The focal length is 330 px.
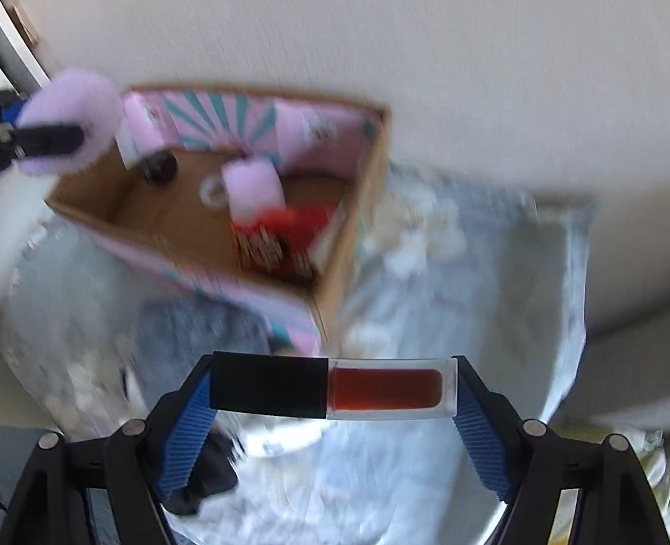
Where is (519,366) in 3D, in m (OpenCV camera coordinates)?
(0.154, 0.079, 0.233)

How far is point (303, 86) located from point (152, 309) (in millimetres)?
227

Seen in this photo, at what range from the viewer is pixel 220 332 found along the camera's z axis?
226mm

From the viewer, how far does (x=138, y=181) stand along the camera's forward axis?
345 millimetres

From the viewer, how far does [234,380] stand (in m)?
0.10

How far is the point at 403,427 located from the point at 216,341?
0.15 meters

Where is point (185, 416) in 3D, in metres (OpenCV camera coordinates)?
(-0.040, 0.039, 0.076)

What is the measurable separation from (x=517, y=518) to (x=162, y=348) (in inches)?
9.24

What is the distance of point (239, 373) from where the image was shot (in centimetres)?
9.9

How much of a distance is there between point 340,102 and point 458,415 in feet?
0.82

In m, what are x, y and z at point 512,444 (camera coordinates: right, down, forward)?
(0.044, 0.043, 0.064)

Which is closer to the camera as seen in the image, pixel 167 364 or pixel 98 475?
pixel 98 475

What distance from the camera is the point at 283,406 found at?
9.6cm

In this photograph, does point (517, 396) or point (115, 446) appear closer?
point (115, 446)

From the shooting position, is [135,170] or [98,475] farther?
[135,170]

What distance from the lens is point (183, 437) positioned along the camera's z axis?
0.07 metres

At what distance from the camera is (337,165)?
308mm

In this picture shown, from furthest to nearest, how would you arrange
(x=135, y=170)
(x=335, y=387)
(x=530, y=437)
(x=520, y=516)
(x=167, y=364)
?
(x=135, y=170) > (x=167, y=364) > (x=335, y=387) > (x=530, y=437) > (x=520, y=516)

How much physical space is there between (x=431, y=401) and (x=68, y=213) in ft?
1.08

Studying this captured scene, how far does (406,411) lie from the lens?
9.5cm

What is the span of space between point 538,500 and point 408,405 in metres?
0.05

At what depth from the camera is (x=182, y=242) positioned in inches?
12.30

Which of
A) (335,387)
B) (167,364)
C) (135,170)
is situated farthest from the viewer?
(135,170)
